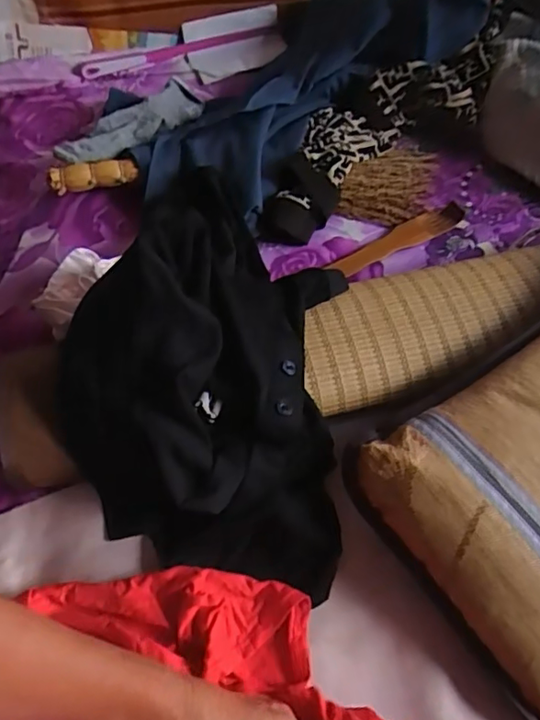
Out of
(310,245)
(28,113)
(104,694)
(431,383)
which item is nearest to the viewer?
(104,694)

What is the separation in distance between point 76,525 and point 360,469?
0.243m

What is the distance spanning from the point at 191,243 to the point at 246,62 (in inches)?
22.64

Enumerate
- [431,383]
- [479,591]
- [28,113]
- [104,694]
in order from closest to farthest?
1. [104,694]
2. [479,591]
3. [431,383]
4. [28,113]

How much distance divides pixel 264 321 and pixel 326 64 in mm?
466

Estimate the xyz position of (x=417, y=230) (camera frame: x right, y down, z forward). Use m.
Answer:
(0.181, -0.158, 0.680)

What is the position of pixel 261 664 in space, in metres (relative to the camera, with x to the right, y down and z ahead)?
(-0.006, 0.227, 0.413)

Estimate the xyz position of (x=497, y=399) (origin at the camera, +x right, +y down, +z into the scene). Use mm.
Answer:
(183, 31, 448)

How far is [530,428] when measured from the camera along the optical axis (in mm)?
433

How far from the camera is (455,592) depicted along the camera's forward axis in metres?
0.398

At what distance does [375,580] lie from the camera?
1.441ft

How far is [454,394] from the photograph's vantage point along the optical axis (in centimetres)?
47.0

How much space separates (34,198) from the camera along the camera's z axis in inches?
28.70

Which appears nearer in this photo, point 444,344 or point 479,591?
point 479,591

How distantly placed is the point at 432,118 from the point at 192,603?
67.3cm

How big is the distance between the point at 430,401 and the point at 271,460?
14.4cm

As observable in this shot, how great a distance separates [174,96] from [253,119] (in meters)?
0.176

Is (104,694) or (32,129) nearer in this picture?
(104,694)

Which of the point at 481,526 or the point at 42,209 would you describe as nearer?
the point at 481,526

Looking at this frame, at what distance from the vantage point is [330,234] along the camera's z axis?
681mm

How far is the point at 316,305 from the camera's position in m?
0.531

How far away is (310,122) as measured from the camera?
732mm

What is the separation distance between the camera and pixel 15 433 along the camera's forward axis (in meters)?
0.458
